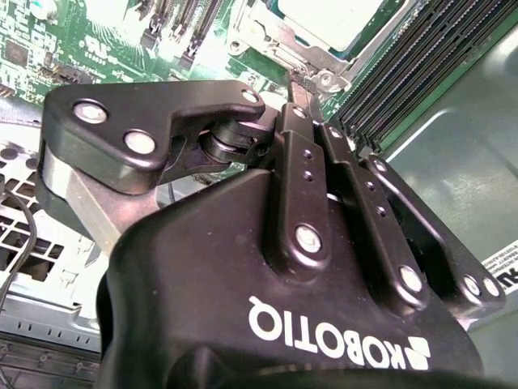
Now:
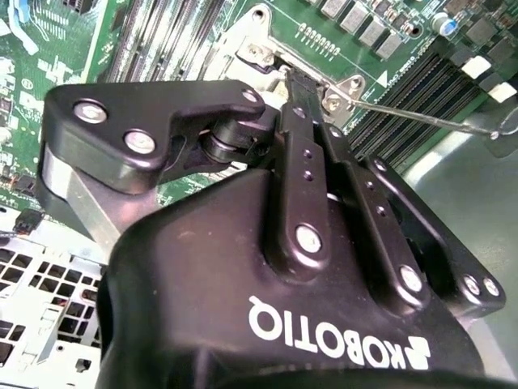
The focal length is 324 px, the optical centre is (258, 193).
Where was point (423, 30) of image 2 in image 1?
out of view
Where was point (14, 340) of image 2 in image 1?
[54, 258]
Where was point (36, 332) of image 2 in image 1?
[75, 252]
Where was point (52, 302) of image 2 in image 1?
hidden
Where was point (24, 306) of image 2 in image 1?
[61, 227]
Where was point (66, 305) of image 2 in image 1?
hidden
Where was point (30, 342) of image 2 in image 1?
[69, 261]
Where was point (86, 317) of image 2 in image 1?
hidden
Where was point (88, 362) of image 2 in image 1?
hidden
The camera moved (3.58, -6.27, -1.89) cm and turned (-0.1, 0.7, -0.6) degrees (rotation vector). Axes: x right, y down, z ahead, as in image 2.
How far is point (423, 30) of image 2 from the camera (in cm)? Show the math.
Match in image 1: out of view, so can't triangulate
Depth by eye ≈ 14.0 cm
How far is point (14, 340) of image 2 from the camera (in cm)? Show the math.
Match in image 1: (54, 258)
Lens distortion: small
Corrected for the turn = (54, 258) rotated by (0.1, -0.7, 0.6) degrees = (48, 256)
Shift in y = 256 - 340 = -84 px
Pixels from centre = 256 - 193 = 63 px
Depth = (focal length · move down - pixels from centre · move ahead) / shift = (324 · (-6.27) - 63 · (-1.89)) / (-84) = (-2031.48 - (-119.07)) / (-84) = -1912.41 / (-84) = 22.8 cm
